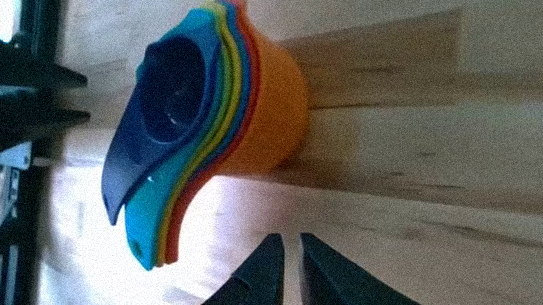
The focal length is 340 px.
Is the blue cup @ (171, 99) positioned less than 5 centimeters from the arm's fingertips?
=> no
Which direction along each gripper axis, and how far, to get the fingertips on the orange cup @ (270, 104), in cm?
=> 0.6 centimeters to the left, then 3.7 centimeters up, then 6.6 centimeters forward
